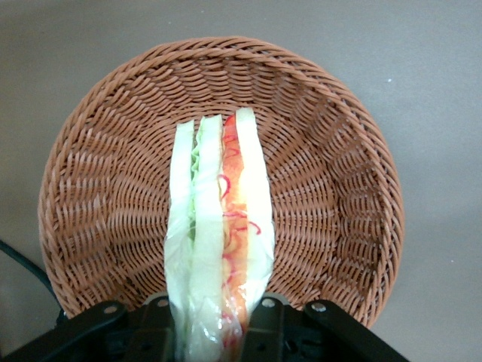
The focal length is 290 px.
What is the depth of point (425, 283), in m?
0.279
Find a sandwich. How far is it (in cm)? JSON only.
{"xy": [220, 234], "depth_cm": 12.8}
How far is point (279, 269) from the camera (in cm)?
27.1
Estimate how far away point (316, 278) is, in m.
0.270
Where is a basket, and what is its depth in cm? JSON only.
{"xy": [331, 173], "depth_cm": 26.2}
